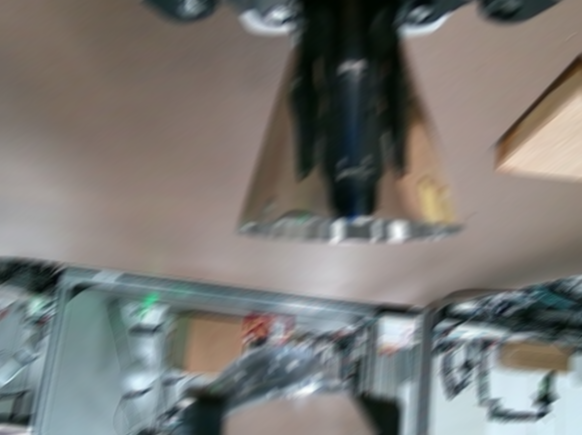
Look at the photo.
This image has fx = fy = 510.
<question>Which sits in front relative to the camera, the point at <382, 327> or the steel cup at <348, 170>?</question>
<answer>the steel cup at <348, 170></answer>
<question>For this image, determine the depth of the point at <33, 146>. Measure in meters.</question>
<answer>0.452 metres</answer>
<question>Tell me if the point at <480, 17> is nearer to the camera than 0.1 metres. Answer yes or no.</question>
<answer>no</answer>
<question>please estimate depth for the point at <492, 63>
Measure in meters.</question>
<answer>0.248 metres</answer>
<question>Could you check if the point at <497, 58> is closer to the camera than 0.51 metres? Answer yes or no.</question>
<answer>yes</answer>
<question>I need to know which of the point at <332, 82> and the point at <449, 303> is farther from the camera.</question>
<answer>the point at <449, 303></answer>
